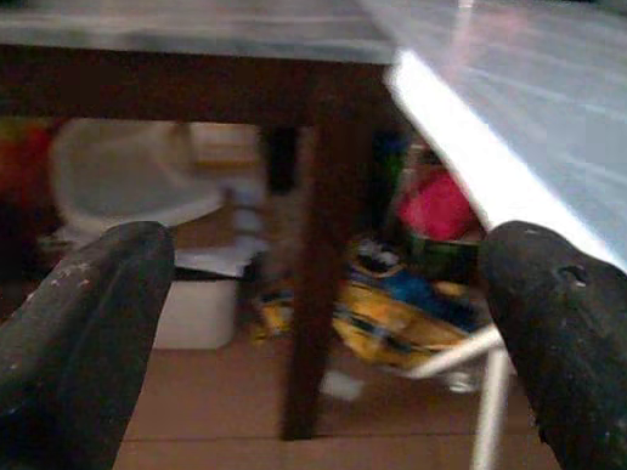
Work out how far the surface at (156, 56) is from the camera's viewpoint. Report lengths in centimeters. 43.3 centimeters
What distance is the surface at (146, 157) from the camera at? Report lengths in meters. 0.974 meters
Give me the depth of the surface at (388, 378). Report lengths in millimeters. 970 millimeters
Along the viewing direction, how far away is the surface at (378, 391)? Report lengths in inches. 37.3 inches
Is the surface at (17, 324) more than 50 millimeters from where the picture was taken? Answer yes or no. yes
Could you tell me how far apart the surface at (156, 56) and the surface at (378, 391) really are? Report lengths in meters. 0.735 meters
